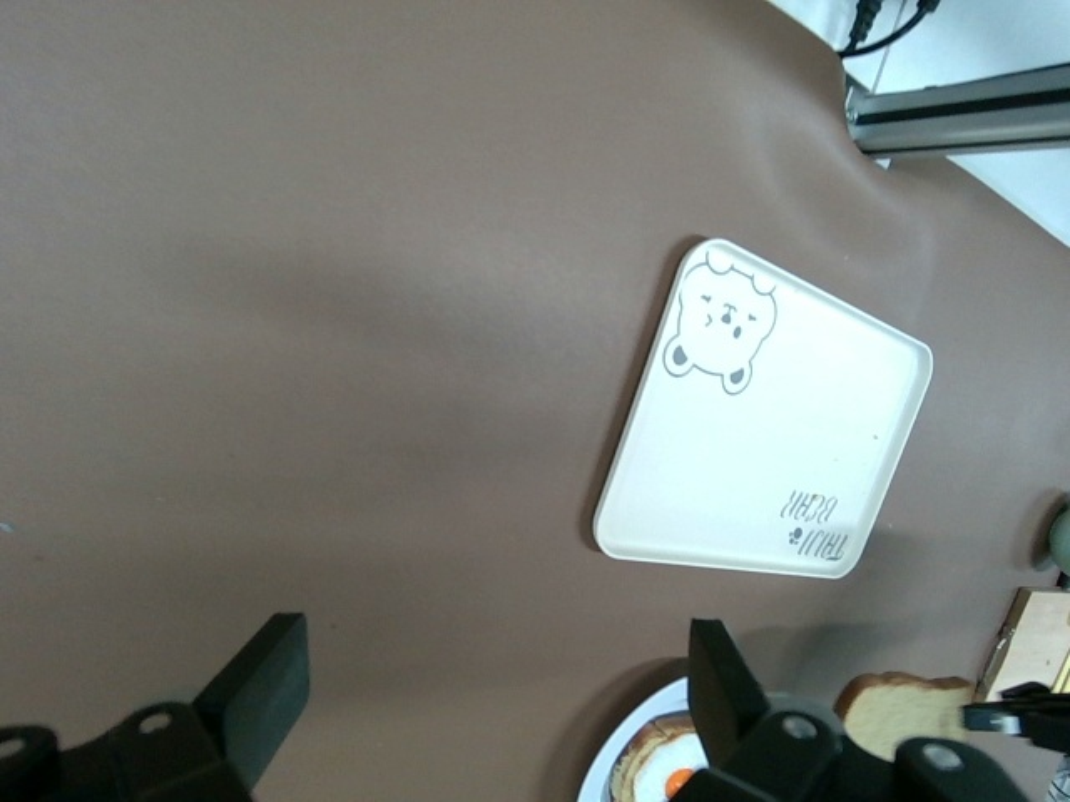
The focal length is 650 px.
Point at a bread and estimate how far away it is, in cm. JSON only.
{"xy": [662, 756], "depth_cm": 59.4}
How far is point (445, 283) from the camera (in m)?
0.41
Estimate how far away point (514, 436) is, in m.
0.46
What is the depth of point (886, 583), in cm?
77.7
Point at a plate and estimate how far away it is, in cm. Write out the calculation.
Location: (778, 401)
Edges: (721, 567), (817, 287)
Size in the image = sqrt((817 - 721)**2 + (567 - 287)**2) = 296 px
Actual size ~ 27.0 cm
Depth = focal length * actual size / size in the image = 650 * 27.0 / 296 = 59.3 cm
